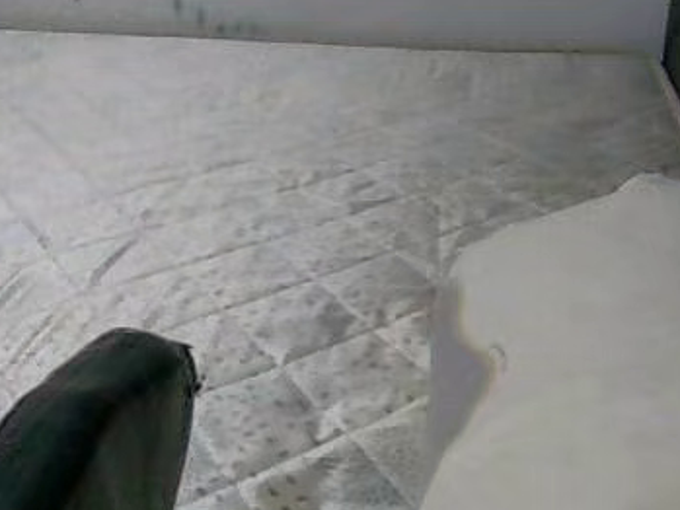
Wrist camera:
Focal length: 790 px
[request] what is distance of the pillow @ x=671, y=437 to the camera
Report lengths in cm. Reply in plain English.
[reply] Depth: 33.8 cm.
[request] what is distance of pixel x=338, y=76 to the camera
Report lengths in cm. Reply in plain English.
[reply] Depth: 127.7 cm.
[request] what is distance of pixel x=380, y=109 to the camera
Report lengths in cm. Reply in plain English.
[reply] Depth: 115.2 cm.
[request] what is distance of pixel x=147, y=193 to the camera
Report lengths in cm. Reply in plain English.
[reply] Depth: 95.3 cm.
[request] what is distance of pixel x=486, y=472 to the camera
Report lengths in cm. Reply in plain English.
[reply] Depth: 39.2 cm.
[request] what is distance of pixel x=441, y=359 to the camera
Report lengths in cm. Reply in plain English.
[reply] Depth: 53.5 cm.
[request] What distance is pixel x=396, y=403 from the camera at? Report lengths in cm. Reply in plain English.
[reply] It's 63.2 cm away.
